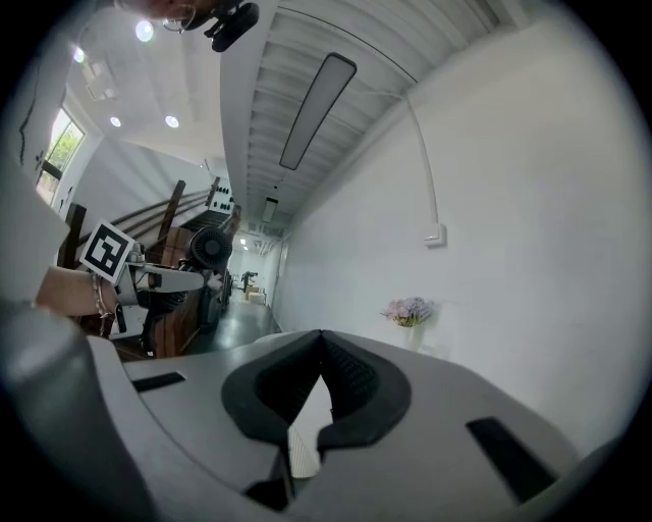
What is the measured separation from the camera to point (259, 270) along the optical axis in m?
5.663

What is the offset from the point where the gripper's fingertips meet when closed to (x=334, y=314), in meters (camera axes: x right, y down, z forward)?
(0.092, 0.413, 1.094)

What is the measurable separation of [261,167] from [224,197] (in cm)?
485.0

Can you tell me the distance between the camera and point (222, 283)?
8.335 feet

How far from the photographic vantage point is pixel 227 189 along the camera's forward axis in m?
5.718

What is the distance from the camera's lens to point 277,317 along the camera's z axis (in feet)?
11.351

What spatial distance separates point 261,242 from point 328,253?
4.686m

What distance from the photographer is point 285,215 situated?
3.939 meters

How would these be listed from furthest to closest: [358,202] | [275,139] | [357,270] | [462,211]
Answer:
[275,139]
[358,202]
[357,270]
[462,211]

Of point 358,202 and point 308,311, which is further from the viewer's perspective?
point 308,311

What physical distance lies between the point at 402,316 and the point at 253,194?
340.4cm

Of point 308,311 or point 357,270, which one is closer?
point 357,270

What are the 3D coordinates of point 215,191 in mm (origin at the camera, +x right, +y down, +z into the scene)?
(-4106, -2488, 4868)

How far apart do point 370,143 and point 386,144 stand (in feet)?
0.916

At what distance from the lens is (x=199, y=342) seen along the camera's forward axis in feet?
5.639

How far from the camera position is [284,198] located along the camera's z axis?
301.9 centimetres

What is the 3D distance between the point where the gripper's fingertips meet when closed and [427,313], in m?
0.559

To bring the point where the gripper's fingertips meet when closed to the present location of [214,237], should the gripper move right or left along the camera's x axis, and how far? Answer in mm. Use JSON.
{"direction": "left", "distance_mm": 173}

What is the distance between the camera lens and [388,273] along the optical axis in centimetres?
78.4

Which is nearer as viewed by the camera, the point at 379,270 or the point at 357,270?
the point at 379,270

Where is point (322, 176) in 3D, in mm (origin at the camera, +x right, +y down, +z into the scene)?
(-25, -1221, 2196)

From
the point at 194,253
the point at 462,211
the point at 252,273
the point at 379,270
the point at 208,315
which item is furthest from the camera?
the point at 252,273

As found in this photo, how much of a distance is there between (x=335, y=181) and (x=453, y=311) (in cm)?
176.9

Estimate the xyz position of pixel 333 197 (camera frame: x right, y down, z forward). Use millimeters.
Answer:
(111, -694, 1723)

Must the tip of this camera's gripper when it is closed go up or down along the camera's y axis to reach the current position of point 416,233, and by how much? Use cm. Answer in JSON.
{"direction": "up", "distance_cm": 16.3}

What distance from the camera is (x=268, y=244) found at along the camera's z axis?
5601mm

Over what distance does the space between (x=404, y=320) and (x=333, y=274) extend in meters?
0.890
